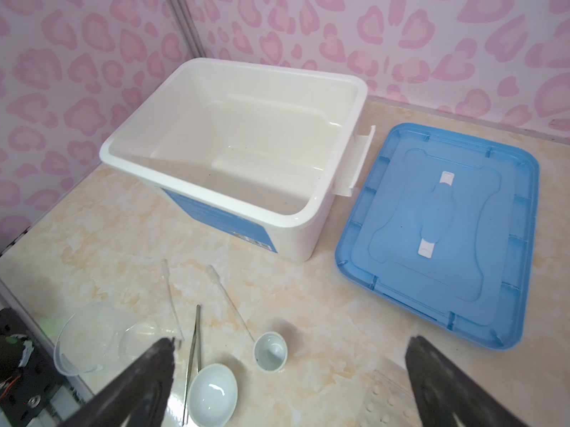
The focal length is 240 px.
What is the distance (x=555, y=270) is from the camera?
12.79 inches

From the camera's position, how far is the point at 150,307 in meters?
0.398

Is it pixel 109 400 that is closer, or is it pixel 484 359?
pixel 109 400

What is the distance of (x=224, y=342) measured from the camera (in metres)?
0.354

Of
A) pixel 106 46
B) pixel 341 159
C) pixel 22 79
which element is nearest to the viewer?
pixel 341 159

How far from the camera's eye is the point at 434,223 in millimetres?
381

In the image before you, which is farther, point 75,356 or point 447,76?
point 447,76

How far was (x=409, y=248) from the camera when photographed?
1.209 feet

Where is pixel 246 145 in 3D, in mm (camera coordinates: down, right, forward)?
(-140, -83, 525)

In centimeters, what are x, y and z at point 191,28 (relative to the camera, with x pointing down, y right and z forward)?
(-52.6, -28.3, 73.3)

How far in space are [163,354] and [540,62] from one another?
627 millimetres

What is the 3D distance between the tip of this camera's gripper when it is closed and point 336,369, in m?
0.270

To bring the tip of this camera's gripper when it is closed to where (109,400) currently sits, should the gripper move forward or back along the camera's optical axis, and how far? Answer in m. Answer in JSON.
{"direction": "back", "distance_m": 0.029}

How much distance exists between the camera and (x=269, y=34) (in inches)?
24.34

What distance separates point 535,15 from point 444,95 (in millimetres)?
157

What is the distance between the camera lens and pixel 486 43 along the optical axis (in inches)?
16.17

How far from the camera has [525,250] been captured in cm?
33.4

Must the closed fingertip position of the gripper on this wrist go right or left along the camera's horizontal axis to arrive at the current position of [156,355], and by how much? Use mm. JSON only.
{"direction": "left", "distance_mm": 45}

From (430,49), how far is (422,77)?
5.1 centimetres

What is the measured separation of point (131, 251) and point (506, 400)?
594mm

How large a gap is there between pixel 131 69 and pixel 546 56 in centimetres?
90.2

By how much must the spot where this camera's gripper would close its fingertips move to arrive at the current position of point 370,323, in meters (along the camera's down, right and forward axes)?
(0.094, 0.119, 0.239)

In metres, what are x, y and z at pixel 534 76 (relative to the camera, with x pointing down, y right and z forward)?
(-0.223, 0.432, 0.407)

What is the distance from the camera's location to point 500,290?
0.320 meters

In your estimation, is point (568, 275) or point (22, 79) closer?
point (568, 275)

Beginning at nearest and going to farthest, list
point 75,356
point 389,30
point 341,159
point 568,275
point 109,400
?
point 109,400, point 341,159, point 568,275, point 75,356, point 389,30

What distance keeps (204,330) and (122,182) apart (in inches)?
15.43
